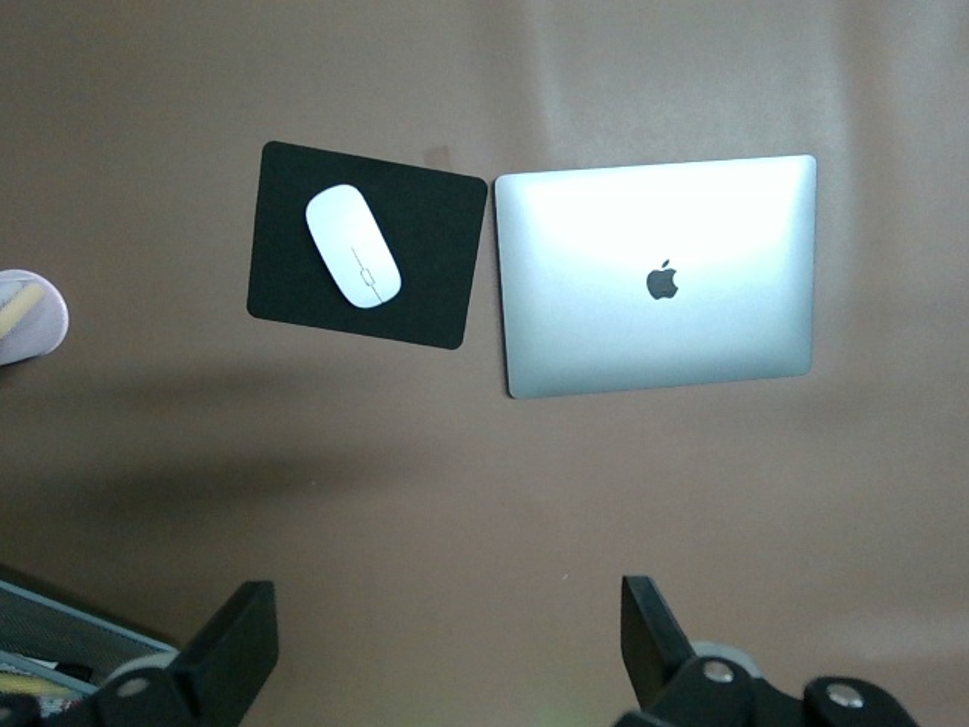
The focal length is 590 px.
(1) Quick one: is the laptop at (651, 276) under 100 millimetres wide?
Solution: No
